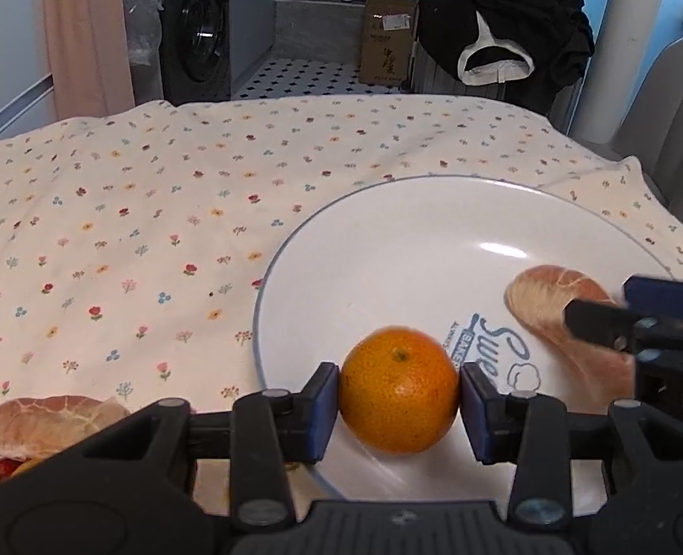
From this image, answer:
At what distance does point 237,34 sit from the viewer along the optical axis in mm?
1947

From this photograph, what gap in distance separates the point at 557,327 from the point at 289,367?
124 millimetres

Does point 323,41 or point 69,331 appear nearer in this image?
point 69,331

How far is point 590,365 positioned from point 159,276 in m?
0.21

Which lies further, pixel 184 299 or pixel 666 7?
pixel 666 7

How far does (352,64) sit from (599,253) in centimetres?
252.8

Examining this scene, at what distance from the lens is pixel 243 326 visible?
0.694ft

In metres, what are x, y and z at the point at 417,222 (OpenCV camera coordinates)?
(0.039, -0.029, 0.244)

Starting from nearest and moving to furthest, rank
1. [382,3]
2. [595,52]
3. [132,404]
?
[132,404] → [595,52] → [382,3]

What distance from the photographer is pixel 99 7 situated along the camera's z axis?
900 mm

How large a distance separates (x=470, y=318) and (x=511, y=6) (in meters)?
0.97

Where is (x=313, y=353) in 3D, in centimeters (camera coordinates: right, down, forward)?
(-1.1, 3.0, 18.8)

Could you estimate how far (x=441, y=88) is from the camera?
108.2 cm

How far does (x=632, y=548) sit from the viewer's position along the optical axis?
0.04 m

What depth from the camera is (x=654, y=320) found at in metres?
0.14

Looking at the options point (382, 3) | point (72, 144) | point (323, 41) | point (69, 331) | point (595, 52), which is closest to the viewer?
point (69, 331)

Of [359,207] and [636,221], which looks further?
[636,221]

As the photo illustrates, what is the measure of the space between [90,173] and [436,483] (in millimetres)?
301

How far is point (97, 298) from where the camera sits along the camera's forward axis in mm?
224

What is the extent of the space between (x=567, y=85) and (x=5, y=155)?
1.09 meters

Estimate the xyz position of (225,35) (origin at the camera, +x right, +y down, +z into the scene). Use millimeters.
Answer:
(-521, -1019, 1801)

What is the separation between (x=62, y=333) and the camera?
0.680 ft

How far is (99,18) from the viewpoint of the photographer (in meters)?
0.92
